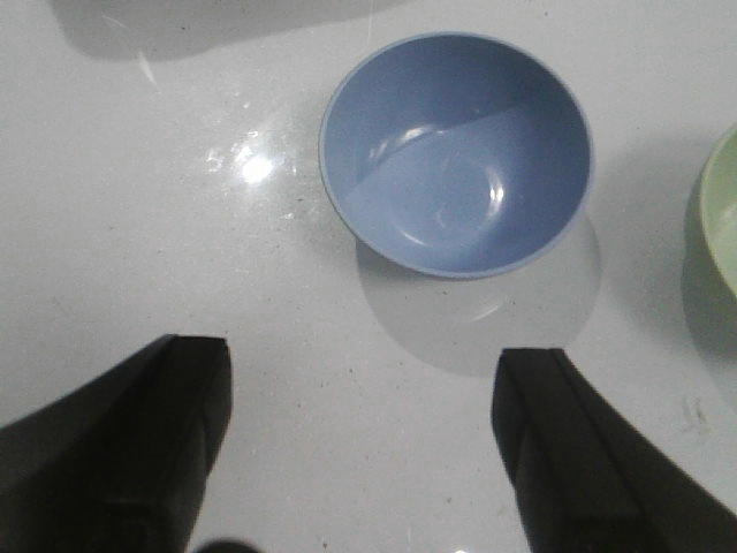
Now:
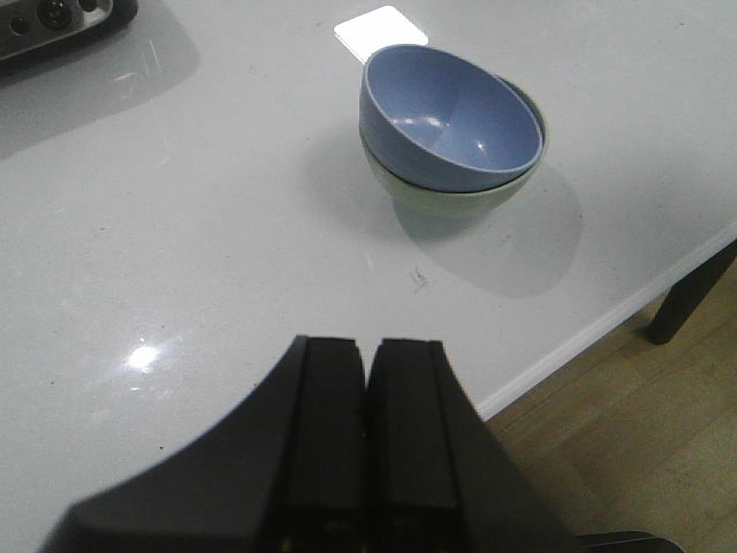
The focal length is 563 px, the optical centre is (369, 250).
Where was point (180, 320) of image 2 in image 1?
[371, 366]
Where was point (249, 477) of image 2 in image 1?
on the gripper
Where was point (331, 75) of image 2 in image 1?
[638, 37]
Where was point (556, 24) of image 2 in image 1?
out of view
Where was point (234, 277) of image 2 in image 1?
[447, 325]
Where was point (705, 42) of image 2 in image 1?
out of view
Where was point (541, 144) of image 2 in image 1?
out of view
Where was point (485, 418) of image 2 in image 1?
out of view
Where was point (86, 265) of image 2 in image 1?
[274, 247]
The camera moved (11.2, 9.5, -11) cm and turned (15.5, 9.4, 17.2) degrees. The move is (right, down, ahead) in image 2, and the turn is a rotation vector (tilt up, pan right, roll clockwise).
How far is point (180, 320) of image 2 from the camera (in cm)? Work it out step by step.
Match in image 1: (371, 366)
Lens distortion: small
Without the rotation = (371, 366) rotated by (-15.5, -9.4, -17.2) degrees = (337, 546)
Shift in y = 546 - 320 = 226 px
Pixels from centre = 546 - 250 = 296 px
Depth = (focal length * move down - pixels from centre * move ahead) / shift = (563 * 9.5 - 296 * (-11)) / 226 = (5348.5 - (-3256)) / 226 = 8604.5 / 226 = 38.1 cm
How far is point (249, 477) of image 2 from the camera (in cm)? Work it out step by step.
Match in image 1: it moves with the camera, so can't triangulate
Depth by eye: about 7.1 cm
